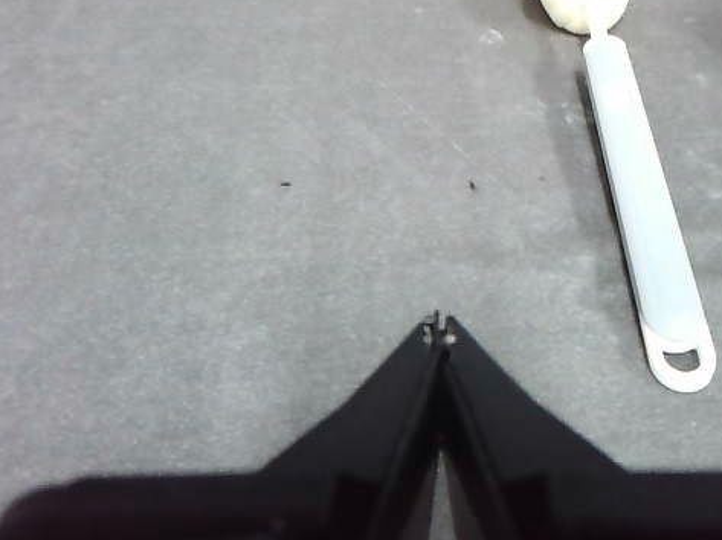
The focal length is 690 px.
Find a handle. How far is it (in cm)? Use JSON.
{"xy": [666, 292], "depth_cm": 21.9}
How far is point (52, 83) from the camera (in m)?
0.313
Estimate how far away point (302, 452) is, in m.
0.083
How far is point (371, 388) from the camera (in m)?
0.101
